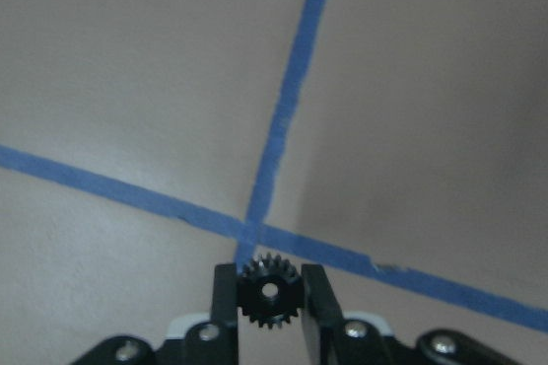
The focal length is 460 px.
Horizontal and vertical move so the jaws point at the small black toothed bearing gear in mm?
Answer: Right: 1 mm; up: 1 mm
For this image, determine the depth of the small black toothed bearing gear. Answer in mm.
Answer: About 159 mm
